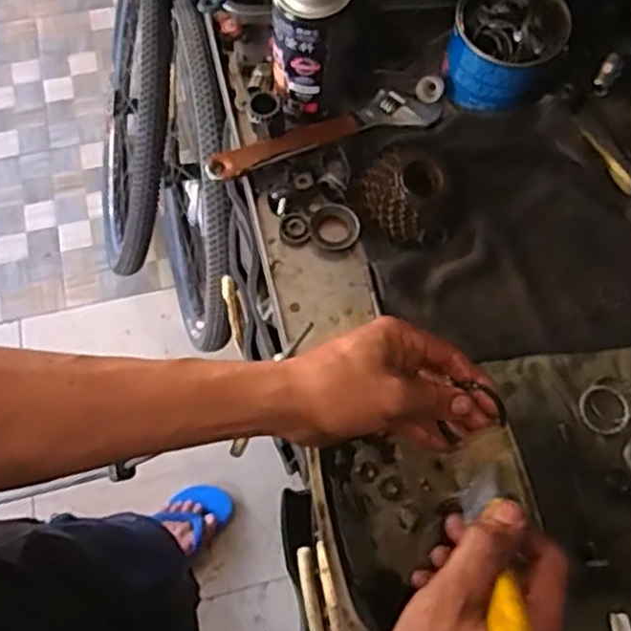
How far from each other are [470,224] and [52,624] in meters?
0.450

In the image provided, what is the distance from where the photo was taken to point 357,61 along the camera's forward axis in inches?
26.91

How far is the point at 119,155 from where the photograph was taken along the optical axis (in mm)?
1546

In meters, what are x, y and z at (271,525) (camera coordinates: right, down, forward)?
(-0.081, 0.383, 1.370)

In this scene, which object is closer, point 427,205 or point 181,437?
point 181,437

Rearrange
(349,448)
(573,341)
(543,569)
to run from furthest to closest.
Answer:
(573,341), (349,448), (543,569)

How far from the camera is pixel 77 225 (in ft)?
5.085

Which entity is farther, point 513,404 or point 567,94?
point 567,94

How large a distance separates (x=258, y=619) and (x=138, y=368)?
41.05 inches

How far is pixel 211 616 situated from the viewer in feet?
4.397

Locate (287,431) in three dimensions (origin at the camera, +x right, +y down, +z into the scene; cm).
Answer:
(-1.8, 7.1, 45.3)

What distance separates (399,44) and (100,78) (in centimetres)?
123.7

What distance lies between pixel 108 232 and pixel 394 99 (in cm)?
100.8

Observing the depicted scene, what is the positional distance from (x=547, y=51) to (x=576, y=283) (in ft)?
0.683

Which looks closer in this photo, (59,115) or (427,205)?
(427,205)

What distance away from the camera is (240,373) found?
1.431ft

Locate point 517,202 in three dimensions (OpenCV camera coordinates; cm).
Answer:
(18.9, -10.7, 65.9)

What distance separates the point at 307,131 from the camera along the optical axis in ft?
2.143

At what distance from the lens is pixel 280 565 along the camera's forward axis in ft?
4.479

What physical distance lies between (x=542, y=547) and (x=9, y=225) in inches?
56.73

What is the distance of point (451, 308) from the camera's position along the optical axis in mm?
622

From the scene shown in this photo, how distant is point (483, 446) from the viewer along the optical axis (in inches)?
18.57

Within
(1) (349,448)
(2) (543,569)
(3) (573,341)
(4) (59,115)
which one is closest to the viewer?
(2) (543,569)
